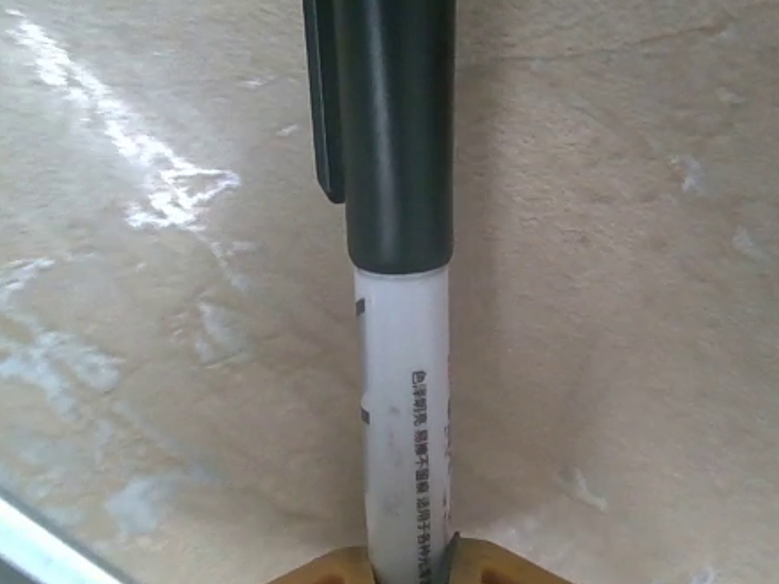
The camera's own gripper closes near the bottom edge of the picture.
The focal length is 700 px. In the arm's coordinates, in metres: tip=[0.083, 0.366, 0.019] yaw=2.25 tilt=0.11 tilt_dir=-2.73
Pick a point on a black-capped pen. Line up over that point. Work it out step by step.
Black-capped pen: at (401, 107)
Where the gripper would land: (415, 538)
Error right in the image ≈ -0.002 m
Error up in the image ≈ 0.062 m
Image right, in the arm's axes = (cos(yaw), sin(yaw)) = (cos(2.25), sin(2.25)) = (-0.628, 0.778)
Image up, in the arm's axes = (-sin(yaw), cos(yaw)) = (-0.778, -0.628)
Move = error right × image right + error up × image up = -0.002 × (-0.628, 0.778) + 0.062 × (-0.778, -0.628) = (-0.047, -0.040) m
Target = tip + move = (0.083, 0.366) + (-0.047, -0.040) = (0.036, 0.326) m
Distance to move = √((-0.047)² + (-0.040)²) = 0.062 m
Already lined up (within 0.02 m)? 0.062 ≥ 0.02, so no
